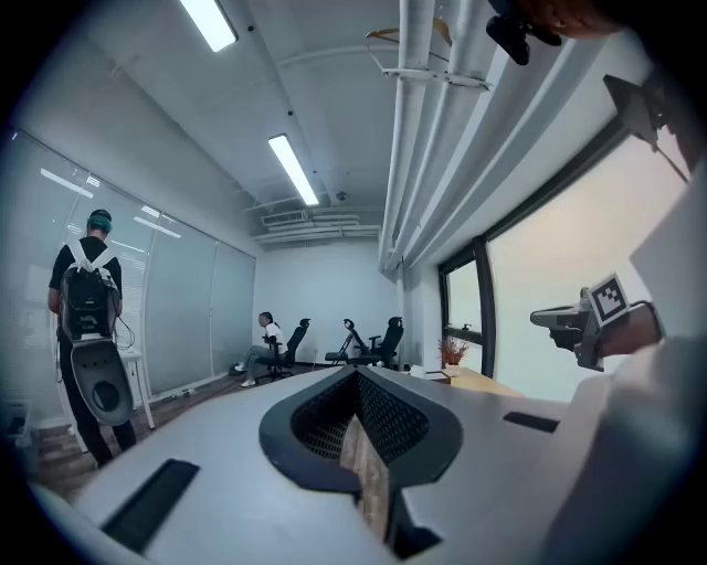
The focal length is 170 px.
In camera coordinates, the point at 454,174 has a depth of 88 centimetres.
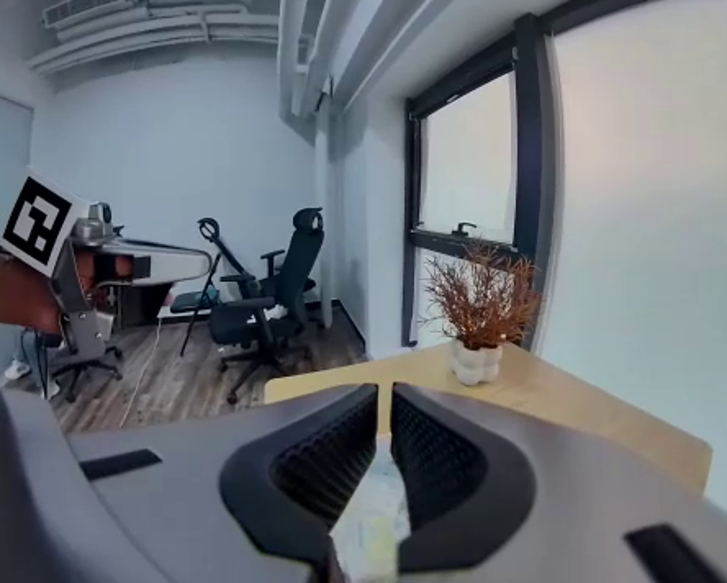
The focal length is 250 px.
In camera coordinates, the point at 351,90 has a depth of 155 centimetres.
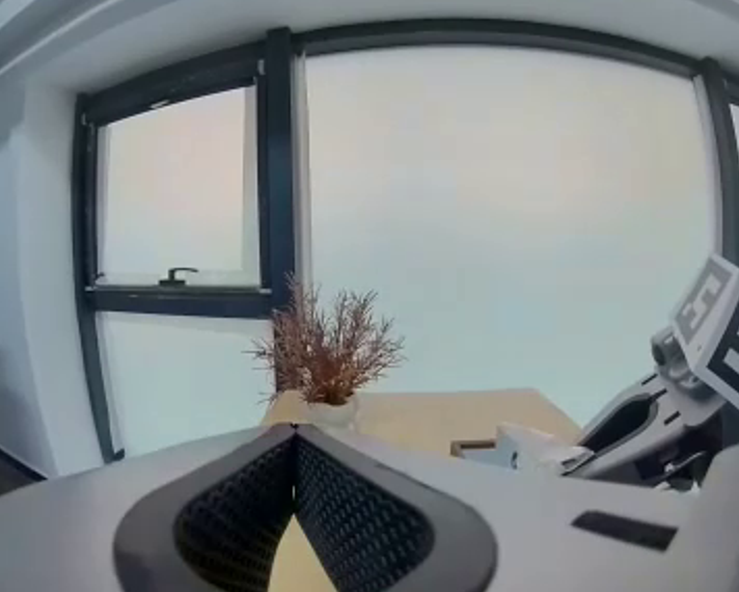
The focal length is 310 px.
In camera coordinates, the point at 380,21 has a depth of 82 centimetres.
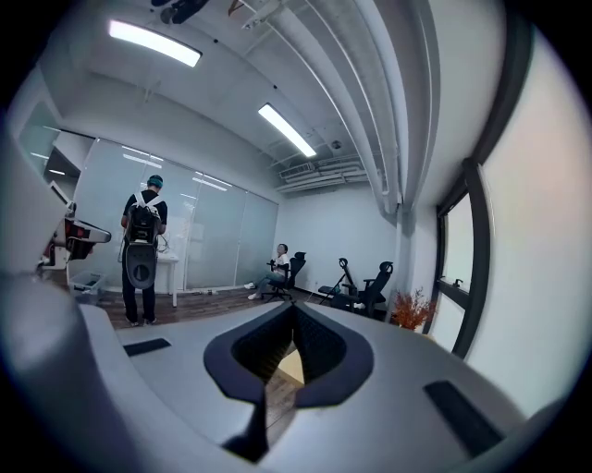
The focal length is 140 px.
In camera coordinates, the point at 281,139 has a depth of 267 centimetres.
